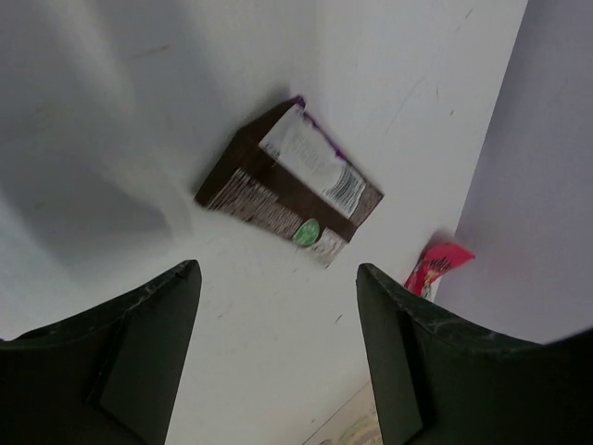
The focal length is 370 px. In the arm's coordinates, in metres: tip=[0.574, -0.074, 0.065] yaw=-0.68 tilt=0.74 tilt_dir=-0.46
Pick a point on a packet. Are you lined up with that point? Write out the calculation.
Packet: pixel (283, 178)
Where the gripper would land if lowered vertically: (222, 219)
Offset right in the picture ≈ 0.022 m
Offset up in the picture ≈ 0.022 m
Picture right, in the arm's axes = (cos(yaw), sin(yaw)) = (cos(-0.68), sin(-0.68)) = (0.778, -0.629)
Picture up, in the arm's axes = (-sin(yaw), cos(yaw)) = (0.629, 0.778)
Move = offset right × picture right + offset up × picture up = 0.022 × (0.778, -0.629) + 0.022 × (0.629, 0.778) = (0.031, 0.003) m
Goal = tip + move = (0.574, -0.074) + (0.031, 0.003) = (0.605, -0.071) m
Length of the move = √(0.031² + 0.003²) = 0.031 m
Lined up (within 0.02 m)? 0.031 ≥ 0.02, so no
